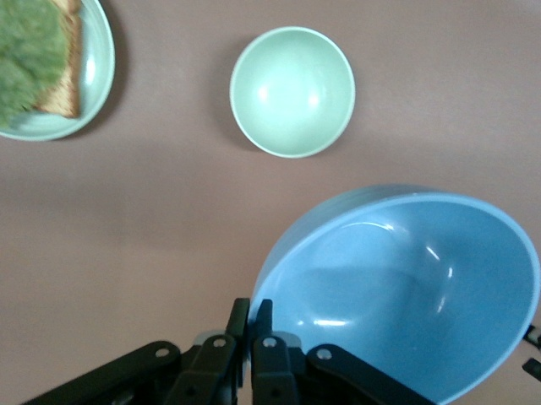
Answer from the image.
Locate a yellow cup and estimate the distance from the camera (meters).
I can't find the yellow cup in this picture.

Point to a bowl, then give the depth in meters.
(406, 287), 0.19 meters

